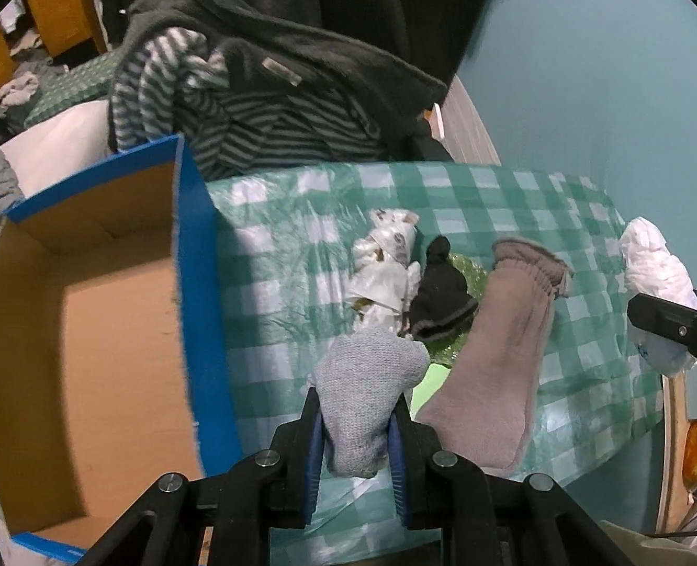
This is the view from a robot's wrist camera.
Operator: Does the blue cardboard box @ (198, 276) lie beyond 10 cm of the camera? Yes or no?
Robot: yes
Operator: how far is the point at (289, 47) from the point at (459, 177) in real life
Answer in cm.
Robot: Roughly 29.6 cm in a straight line.
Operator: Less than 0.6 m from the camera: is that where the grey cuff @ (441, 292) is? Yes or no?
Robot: yes
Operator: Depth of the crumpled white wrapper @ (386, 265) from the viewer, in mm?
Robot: 257 mm from the camera.
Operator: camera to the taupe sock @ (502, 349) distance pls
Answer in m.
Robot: 0.230 m, roughly.
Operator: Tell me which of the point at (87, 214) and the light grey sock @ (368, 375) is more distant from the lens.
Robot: The point at (87, 214) is the more distant one.
